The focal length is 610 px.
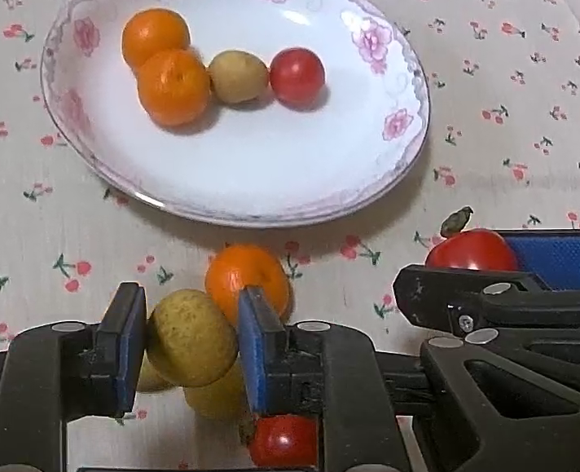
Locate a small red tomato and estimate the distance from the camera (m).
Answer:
(283, 438), 0.200 m

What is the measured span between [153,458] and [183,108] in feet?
0.498

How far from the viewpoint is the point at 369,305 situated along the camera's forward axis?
0.261 meters

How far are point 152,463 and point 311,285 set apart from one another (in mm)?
99

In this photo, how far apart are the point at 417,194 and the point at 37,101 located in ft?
0.639

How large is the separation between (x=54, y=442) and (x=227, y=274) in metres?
0.159

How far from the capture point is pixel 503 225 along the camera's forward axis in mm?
298

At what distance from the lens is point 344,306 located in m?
0.258

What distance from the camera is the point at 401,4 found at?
1.245 feet

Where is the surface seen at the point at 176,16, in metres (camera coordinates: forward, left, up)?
(0.282, 0.055, 0.107)

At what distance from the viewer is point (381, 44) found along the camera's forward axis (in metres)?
0.313

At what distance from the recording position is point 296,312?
0.828 ft

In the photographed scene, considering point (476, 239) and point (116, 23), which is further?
point (116, 23)

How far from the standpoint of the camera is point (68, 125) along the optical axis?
0.783 ft

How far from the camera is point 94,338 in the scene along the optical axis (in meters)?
0.113

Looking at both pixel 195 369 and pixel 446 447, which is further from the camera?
pixel 195 369

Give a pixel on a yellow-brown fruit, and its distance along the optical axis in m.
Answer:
(192, 337), 0.147 m

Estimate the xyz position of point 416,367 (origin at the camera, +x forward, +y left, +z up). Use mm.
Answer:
(105, -23, -23)

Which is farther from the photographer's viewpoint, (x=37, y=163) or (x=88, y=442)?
(x=37, y=163)
